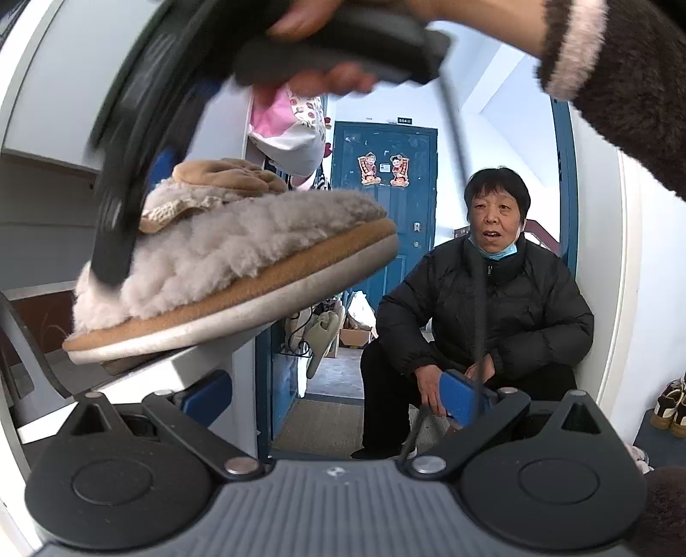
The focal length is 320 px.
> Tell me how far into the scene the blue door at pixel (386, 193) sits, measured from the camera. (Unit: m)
3.097
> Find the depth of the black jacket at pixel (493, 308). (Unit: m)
0.765
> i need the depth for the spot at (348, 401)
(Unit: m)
1.509
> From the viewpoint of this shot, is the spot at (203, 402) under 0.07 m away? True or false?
false
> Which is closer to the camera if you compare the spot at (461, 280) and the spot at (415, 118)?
spot at (461, 280)
